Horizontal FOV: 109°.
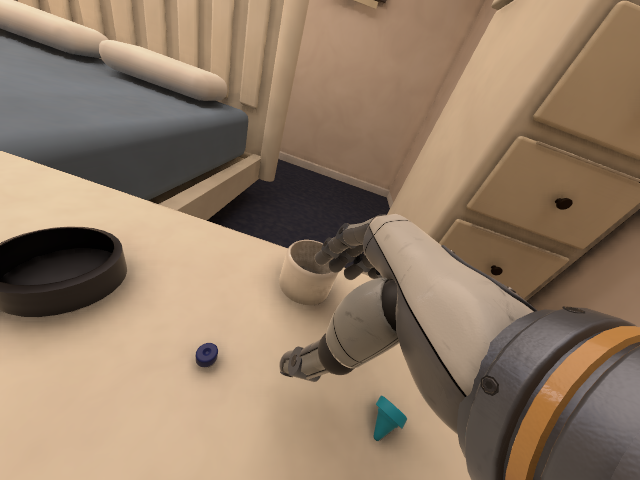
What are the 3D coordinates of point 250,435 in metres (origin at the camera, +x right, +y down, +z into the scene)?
(-0.049, 0.137, 0.159)

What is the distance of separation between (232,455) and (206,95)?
159.7 cm

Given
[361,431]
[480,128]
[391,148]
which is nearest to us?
[361,431]

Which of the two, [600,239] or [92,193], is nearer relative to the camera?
[92,193]

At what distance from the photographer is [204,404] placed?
16.5 centimetres

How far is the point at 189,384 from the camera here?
0.172 meters

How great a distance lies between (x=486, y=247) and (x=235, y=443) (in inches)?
31.26

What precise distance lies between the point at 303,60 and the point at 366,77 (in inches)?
28.46

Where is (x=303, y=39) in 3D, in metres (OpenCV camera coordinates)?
(-0.176, -2.138, 2.417)

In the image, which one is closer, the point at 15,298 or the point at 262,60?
the point at 15,298

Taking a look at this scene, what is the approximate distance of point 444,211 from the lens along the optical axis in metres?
0.682

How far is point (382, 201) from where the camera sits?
2.934 meters

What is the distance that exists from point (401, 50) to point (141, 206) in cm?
300.0

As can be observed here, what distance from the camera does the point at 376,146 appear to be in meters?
2.861

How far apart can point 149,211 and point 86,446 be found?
10.28 inches

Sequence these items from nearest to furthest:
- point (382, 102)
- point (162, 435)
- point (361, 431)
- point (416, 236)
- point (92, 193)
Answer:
point (416, 236), point (162, 435), point (361, 431), point (92, 193), point (382, 102)

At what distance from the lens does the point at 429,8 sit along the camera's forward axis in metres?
2.161

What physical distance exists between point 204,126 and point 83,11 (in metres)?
1.351

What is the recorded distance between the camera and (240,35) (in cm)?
144.6

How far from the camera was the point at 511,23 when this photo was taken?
0.664m

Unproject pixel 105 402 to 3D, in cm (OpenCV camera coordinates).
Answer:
(-14.3, 10.8, 15.1)

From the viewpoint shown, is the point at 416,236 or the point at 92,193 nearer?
the point at 416,236

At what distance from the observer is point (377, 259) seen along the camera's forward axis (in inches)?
4.53
